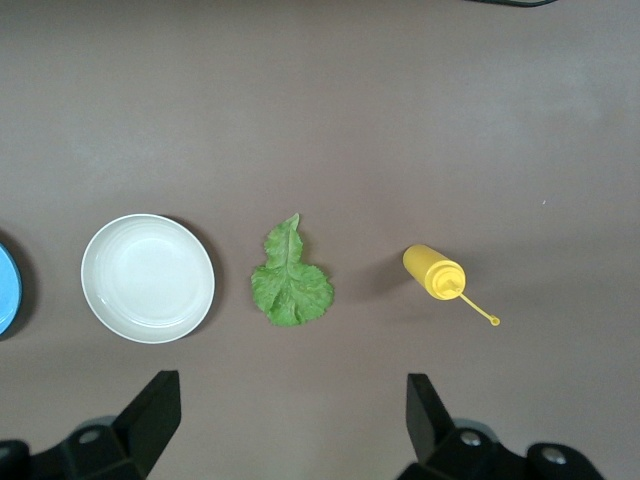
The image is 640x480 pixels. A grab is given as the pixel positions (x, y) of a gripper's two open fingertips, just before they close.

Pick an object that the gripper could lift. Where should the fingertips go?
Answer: [[420, 296], [459, 254]]

